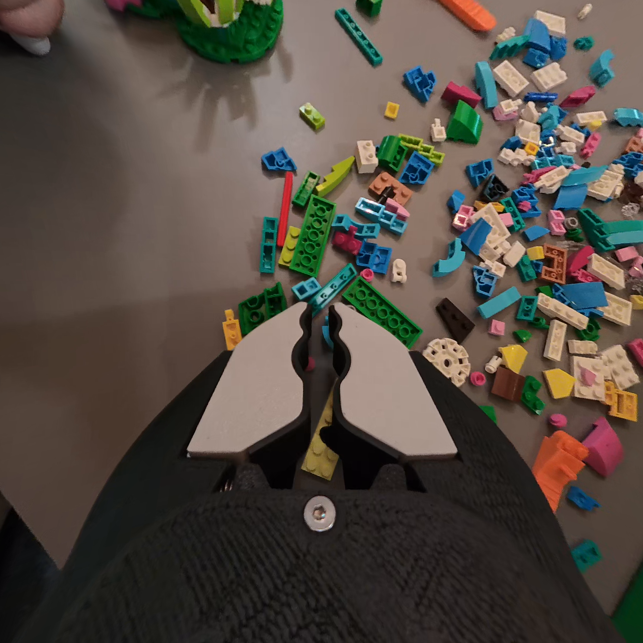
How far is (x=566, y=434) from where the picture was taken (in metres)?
0.149

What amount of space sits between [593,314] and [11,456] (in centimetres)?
31.8

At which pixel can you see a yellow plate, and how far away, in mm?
[321,452], 139 mm

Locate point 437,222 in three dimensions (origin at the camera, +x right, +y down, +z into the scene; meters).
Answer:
(0.074, -0.063, 0.175)

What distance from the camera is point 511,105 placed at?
0.190 m

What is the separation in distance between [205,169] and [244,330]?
10.0 centimetres

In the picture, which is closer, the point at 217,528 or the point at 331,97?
the point at 217,528

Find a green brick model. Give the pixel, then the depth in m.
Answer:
(229,35), 0.167 m

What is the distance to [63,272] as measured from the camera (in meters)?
0.142

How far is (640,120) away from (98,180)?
1.226 feet

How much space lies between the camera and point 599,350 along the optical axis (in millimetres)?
172

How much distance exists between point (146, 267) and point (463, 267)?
0.603 feet

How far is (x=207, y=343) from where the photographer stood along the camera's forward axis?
0.144m

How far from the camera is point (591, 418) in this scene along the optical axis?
163mm

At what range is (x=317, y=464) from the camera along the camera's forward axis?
138 millimetres

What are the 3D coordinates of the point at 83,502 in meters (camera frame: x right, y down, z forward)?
(-0.108, 0.082, 0.125)

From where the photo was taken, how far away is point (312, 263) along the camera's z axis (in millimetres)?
156

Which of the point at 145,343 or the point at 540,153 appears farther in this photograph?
the point at 540,153
